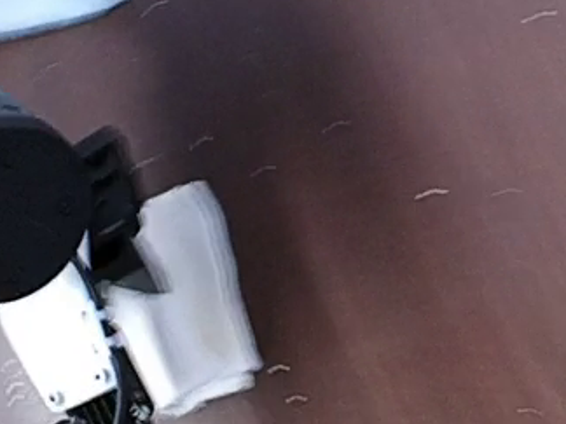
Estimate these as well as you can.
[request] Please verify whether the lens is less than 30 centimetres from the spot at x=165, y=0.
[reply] no
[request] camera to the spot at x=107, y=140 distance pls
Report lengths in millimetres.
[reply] About 287 millimetres from the camera.
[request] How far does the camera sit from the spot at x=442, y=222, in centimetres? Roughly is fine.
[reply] It's about 38 centimetres away.
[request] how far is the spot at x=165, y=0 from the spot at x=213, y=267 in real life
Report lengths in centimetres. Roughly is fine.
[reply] Close to 22 centimetres.
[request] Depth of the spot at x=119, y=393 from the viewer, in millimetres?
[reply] The camera is 231 millimetres from the spot at x=119, y=393.
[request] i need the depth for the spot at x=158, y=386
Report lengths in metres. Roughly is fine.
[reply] I'd estimate 0.35 metres.
